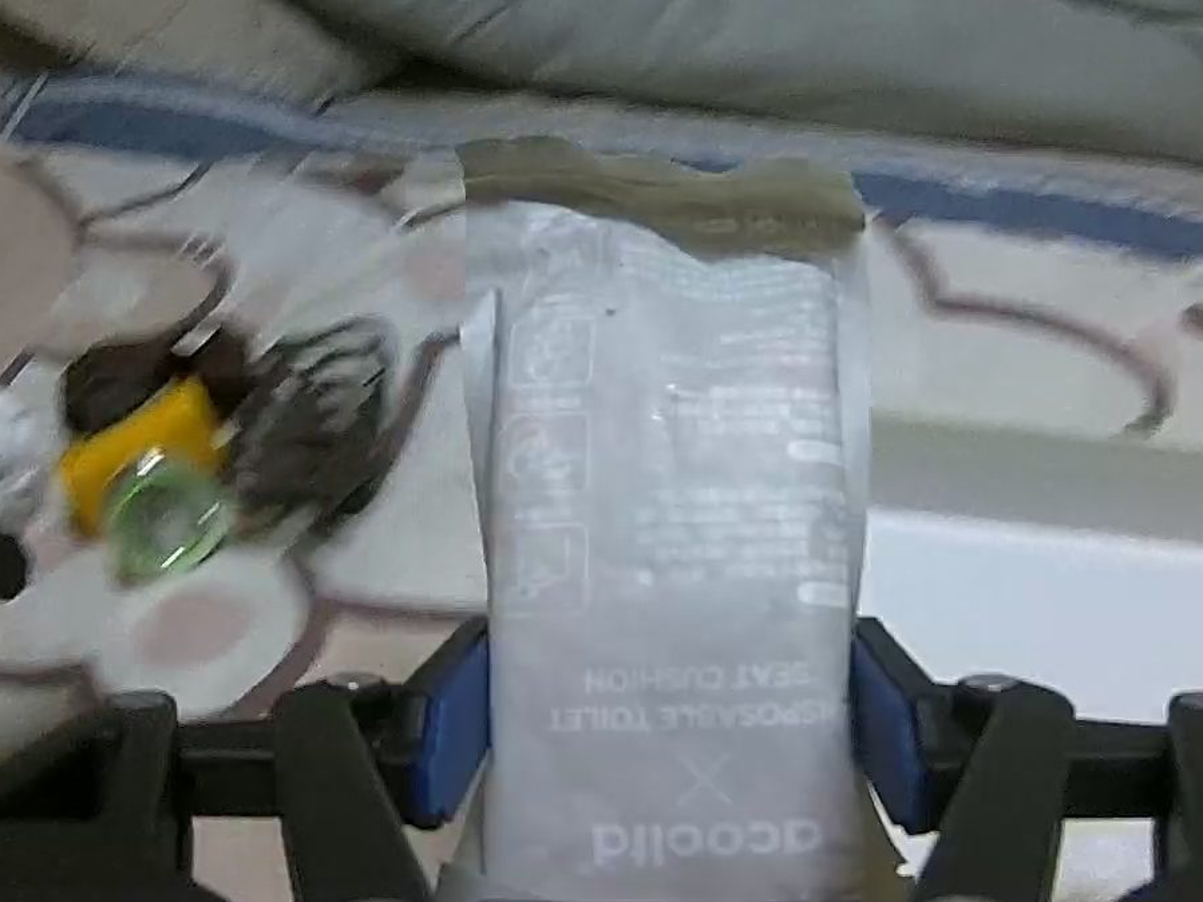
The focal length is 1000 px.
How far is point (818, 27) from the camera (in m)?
0.652
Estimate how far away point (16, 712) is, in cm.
31.1
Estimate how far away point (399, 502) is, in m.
0.405
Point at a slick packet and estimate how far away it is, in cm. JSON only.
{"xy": [673, 523], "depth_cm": 12.0}
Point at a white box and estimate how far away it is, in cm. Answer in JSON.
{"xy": [1168, 604], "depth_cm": 34.8}
